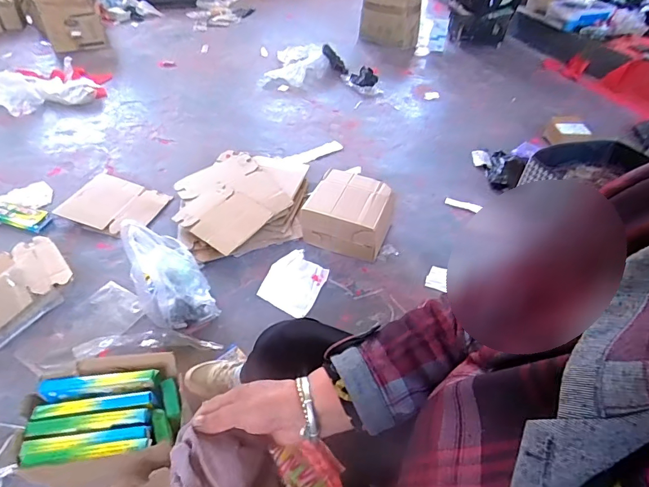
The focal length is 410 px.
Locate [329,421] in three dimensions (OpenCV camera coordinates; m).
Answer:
(0.005, 0.174, 0.399)

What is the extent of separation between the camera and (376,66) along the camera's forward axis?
7.768 feet

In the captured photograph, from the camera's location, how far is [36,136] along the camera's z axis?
180.0 cm

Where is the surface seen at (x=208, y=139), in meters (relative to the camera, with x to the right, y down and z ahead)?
(-0.501, -0.450, 1.762)

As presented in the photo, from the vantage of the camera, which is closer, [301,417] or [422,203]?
[301,417]

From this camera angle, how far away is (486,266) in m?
1.297

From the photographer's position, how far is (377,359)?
0.412 metres

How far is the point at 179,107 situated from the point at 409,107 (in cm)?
113.9

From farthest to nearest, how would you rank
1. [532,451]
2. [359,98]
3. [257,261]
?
[359,98], [257,261], [532,451]

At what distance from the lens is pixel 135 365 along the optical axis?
74.0 centimetres

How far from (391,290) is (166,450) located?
70.7 cm

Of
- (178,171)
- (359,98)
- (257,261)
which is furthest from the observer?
(359,98)

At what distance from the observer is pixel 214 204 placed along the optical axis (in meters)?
1.322

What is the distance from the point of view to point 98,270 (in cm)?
121.7

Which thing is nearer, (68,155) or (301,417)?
(301,417)

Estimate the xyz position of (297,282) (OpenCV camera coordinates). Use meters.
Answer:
(-0.077, 0.113, 1.170)

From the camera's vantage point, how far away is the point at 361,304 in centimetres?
113.4

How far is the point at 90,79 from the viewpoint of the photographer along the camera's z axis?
208.4 centimetres

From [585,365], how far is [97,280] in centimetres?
127.0

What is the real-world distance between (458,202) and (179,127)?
124.4 centimetres

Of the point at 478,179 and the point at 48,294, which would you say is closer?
the point at 48,294

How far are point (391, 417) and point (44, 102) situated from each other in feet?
7.636

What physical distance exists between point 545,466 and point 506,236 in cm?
126.7
